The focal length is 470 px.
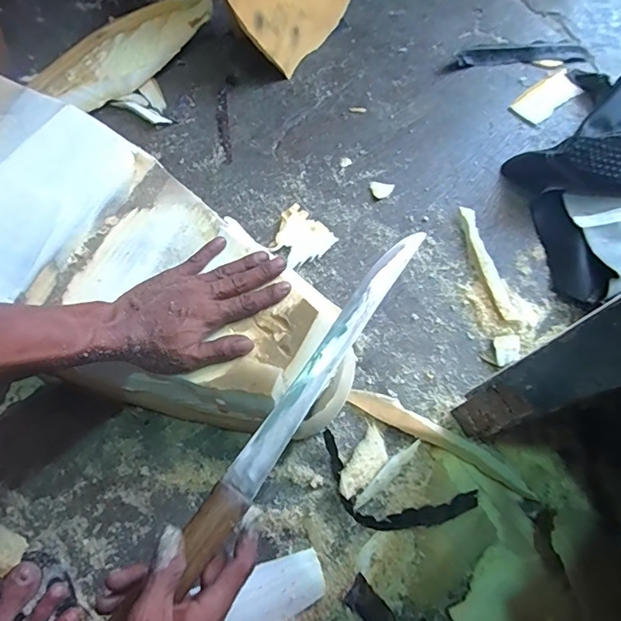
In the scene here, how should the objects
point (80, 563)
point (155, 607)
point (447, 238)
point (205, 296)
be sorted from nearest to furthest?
point (155, 607) → point (205, 296) → point (80, 563) → point (447, 238)

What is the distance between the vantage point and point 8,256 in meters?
0.471

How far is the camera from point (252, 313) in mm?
465

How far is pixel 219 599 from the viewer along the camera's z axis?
348 mm

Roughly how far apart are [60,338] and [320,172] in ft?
1.487

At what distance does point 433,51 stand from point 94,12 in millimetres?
575

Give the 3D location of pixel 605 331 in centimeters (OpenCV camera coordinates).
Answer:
(20.3, 1.4, 32.4)

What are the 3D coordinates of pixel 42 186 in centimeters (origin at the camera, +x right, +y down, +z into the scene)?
(-28.1, -12.9, 48.8)

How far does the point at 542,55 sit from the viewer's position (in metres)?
0.795

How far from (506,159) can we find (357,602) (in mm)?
642

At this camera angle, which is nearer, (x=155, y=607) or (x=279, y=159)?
(x=155, y=607)

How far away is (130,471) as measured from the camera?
1.763 feet

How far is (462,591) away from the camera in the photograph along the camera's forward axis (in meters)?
0.508

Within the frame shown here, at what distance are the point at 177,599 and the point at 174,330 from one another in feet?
0.709

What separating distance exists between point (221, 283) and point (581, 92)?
71.7cm

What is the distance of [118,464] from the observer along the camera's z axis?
0.539 metres

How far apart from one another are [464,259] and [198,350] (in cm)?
41.0

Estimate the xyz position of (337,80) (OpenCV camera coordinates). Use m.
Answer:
(0.045, -0.377, 0.767)

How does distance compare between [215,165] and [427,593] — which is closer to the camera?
[427,593]

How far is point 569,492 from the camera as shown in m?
0.556

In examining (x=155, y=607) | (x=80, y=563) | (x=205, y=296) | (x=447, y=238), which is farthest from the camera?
(x=447, y=238)

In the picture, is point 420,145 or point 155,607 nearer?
point 155,607

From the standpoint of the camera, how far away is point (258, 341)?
459mm
